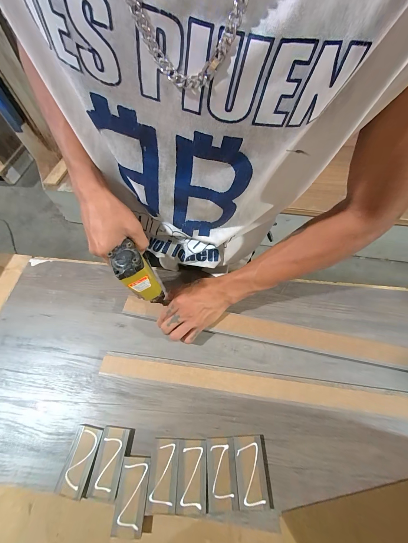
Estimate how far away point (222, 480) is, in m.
0.302
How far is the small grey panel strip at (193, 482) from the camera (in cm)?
30.8
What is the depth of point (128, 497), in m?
0.296
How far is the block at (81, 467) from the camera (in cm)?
32.2
